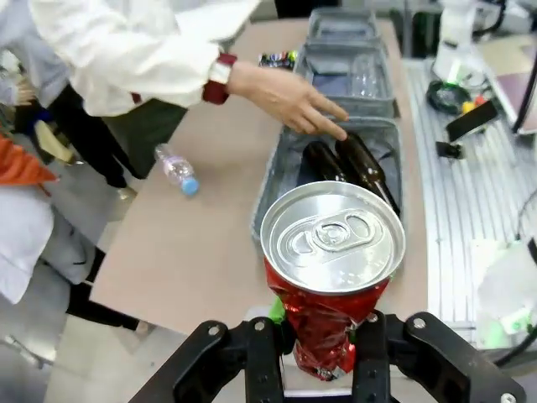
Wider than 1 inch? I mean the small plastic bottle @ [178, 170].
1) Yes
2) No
1
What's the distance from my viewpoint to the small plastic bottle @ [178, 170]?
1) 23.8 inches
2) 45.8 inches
1
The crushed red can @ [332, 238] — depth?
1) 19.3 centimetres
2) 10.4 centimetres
2
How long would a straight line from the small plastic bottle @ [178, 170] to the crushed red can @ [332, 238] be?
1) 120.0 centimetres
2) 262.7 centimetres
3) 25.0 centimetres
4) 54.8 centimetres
4
